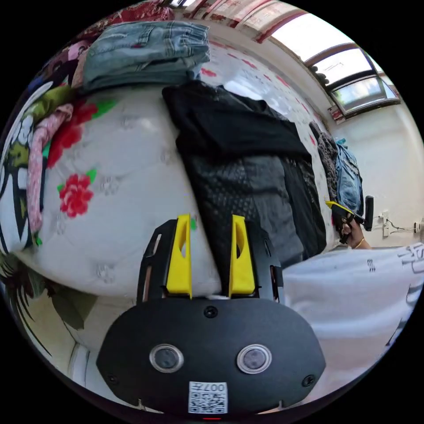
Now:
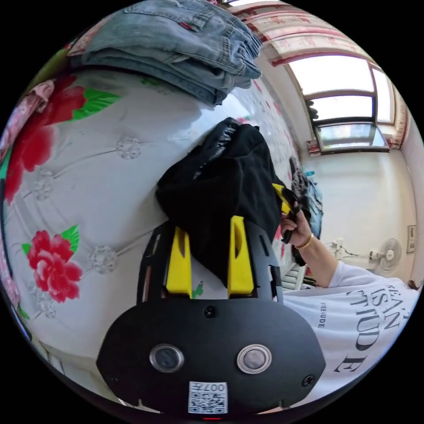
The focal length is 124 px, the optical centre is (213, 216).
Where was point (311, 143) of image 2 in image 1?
[333, 110]
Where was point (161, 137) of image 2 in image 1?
[152, 112]
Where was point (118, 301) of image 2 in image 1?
[112, 218]
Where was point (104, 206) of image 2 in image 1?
[114, 153]
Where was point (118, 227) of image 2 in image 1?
[122, 163]
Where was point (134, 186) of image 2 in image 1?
[134, 140]
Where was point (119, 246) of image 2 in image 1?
[120, 175]
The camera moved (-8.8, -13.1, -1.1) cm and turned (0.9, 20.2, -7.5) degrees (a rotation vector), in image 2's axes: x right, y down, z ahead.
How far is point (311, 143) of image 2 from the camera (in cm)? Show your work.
Match in image 1: (333, 110)
Lens distortion: too large to triangulate
Estimated depth ≈ 159.0 cm
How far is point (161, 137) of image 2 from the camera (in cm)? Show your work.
Match in image 1: (152, 112)
Lens distortion: too large to triangulate
Estimated depth ≈ 16.1 cm
